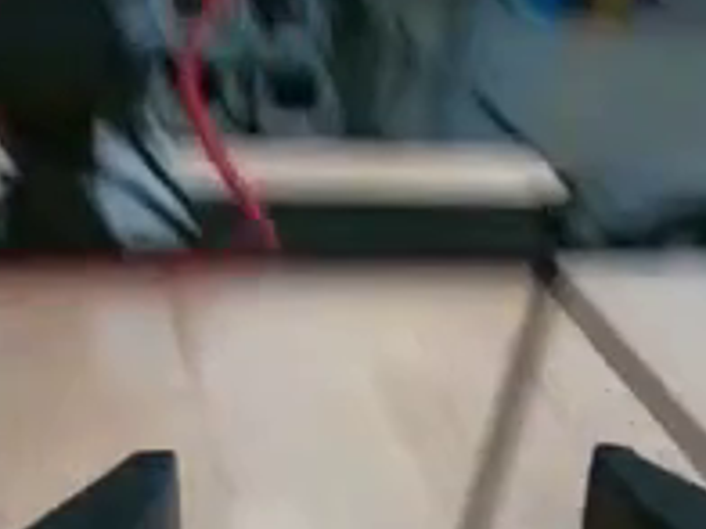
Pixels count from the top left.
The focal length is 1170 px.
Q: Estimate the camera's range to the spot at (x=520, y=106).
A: around 330 cm
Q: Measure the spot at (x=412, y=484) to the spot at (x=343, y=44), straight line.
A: around 215 cm
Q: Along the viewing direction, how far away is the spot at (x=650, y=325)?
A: around 38 cm
